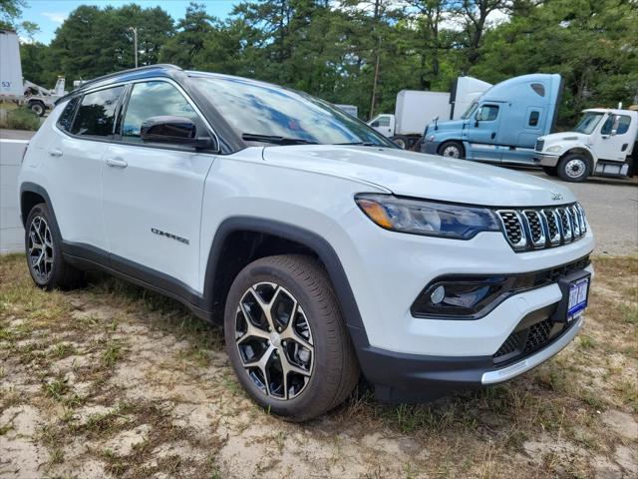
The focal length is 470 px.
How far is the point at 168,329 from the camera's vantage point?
3084 mm

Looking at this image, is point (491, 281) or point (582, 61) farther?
point (582, 61)

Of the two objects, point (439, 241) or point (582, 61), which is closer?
point (439, 241)

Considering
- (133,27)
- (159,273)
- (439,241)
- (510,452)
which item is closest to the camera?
(439,241)

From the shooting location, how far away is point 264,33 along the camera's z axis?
126 feet

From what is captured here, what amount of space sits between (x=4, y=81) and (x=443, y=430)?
1026 inches

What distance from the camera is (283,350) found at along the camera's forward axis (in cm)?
211

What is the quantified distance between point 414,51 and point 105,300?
31.9 metres

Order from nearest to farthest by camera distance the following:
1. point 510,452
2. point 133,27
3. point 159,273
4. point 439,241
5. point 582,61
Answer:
point 439,241, point 510,452, point 159,273, point 582,61, point 133,27

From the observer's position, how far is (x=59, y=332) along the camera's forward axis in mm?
2967

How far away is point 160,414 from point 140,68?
2.28 m

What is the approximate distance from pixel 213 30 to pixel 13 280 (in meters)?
45.0

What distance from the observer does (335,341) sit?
1909mm

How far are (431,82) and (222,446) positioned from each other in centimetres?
3328

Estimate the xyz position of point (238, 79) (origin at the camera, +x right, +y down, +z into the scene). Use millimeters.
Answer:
(-512, -1021, 3018)

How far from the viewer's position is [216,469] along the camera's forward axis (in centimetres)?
186

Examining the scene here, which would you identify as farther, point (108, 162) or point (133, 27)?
point (133, 27)

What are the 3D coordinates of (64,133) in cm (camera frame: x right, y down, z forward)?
(-189, -79, 351)

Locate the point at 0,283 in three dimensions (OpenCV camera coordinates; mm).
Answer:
(-2618, 365, 3889)

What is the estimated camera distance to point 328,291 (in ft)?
6.40

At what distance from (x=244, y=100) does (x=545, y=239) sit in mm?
1761

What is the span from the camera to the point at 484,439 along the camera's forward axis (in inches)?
84.0

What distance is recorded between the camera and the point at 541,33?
2348 centimetres
